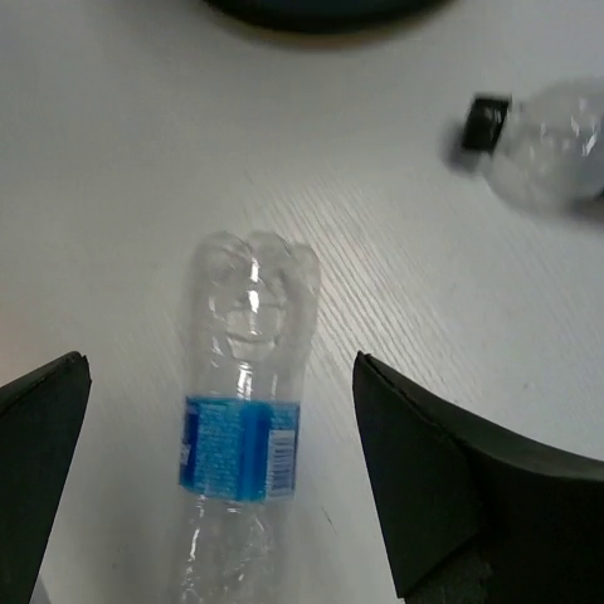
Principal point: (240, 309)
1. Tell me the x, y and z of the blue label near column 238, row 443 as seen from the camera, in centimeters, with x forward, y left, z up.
(20.8, 0.1, -5.6)
